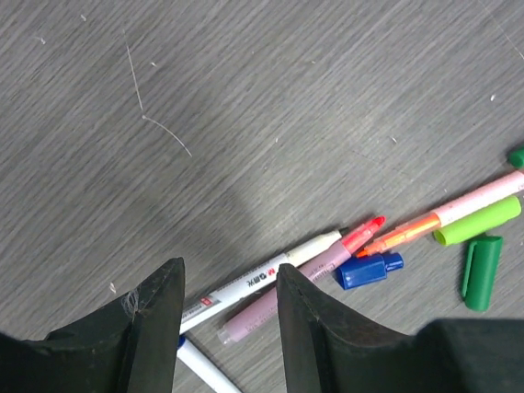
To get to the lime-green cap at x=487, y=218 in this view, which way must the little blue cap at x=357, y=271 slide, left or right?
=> right
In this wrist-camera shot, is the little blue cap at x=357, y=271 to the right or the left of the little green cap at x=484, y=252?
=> left
